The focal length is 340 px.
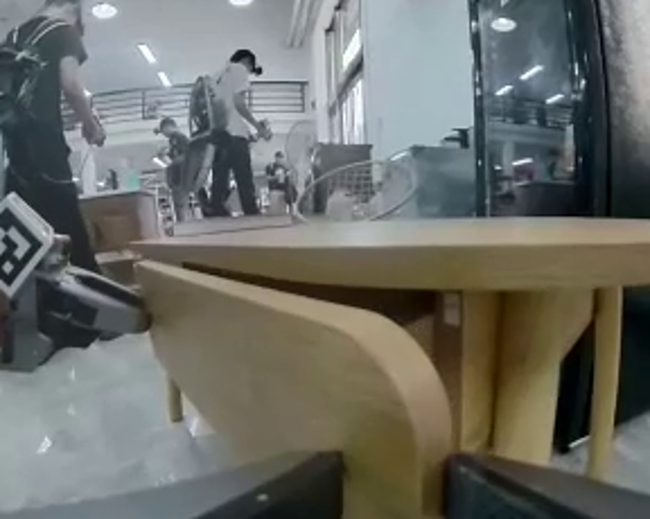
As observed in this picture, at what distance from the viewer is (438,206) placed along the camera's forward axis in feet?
5.363

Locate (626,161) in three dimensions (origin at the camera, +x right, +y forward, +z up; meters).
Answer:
(0.500, 0.430, 0.180)

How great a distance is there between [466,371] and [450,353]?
0.012 metres

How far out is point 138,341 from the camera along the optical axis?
1.596 metres

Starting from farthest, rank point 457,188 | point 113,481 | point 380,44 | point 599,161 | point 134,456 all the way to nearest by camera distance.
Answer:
point 380,44
point 457,188
point 134,456
point 113,481
point 599,161

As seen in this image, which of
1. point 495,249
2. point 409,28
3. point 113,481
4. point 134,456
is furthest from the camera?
point 409,28

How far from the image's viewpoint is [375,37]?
3465 mm

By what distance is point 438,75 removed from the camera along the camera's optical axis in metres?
2.271

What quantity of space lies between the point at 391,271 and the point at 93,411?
116.4 centimetres

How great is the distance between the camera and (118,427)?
814mm

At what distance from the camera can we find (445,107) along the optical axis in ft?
7.318

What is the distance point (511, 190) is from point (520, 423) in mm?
655

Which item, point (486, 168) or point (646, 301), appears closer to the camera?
point (646, 301)

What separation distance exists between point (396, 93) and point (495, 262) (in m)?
3.453

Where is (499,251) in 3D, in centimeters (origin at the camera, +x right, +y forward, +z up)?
(5.5, 9.9, 0.3)

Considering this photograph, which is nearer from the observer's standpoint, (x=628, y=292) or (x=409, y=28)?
(x=628, y=292)

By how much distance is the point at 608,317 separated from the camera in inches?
13.61

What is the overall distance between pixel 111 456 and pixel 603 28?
51.91 inches

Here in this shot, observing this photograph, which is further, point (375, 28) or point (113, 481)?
point (375, 28)

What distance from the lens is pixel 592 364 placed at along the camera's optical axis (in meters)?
0.480

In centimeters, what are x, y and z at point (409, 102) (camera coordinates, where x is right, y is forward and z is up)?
(70.8, 281.6, 140.3)

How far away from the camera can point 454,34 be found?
199.4cm

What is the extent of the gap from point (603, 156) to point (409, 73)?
9.040ft
